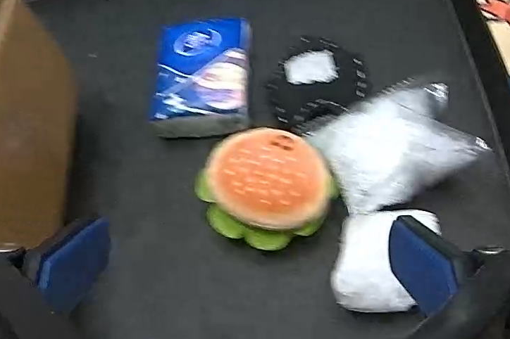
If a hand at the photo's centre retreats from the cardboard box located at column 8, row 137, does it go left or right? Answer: Right.
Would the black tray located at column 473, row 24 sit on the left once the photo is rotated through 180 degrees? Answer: Yes.
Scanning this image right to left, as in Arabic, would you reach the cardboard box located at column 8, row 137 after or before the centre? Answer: After.
